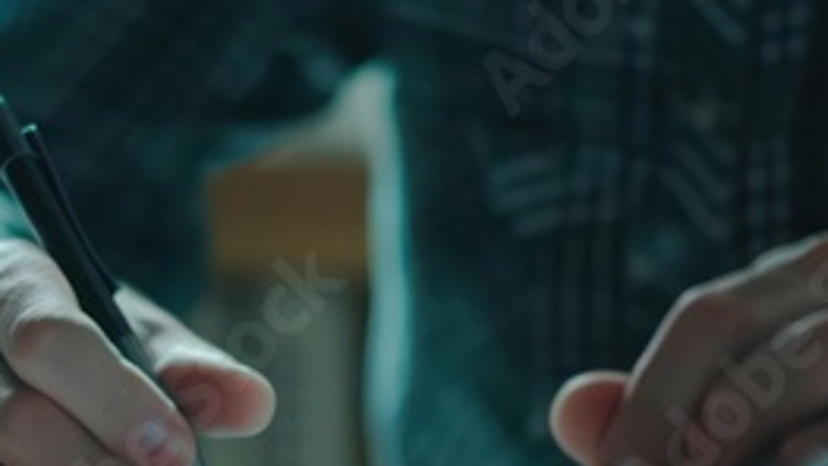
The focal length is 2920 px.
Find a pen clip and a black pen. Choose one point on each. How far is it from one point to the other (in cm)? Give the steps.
Pen clip: at (64, 203), depth ≈ 74.7 cm
Black pen: at (83, 272), depth ≈ 75.1 cm
Offset across the image ≈ 1.8 cm
Depth offset = 75.1 - 74.7 = 0.4 cm
Straight-line distance = sqrt(offset across the image^2 + depth offset^2) = sqrt(1.8^2 + 0.4^2) = 1.8 cm
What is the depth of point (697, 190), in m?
1.027
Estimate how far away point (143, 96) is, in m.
1.101
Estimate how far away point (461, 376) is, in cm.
111.2
